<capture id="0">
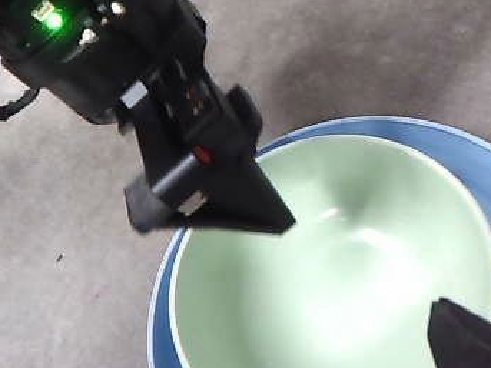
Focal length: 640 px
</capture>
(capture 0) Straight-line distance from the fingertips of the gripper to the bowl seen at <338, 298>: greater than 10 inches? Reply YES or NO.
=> NO.
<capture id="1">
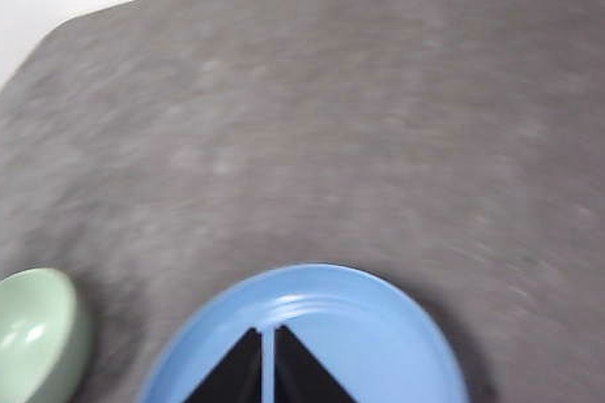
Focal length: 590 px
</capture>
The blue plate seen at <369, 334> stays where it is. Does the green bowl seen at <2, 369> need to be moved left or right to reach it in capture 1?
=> right
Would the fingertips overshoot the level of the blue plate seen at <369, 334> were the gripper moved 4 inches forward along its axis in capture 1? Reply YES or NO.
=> NO.
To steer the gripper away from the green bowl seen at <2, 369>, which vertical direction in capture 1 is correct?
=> up
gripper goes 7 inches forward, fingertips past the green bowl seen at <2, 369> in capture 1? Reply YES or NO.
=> NO.
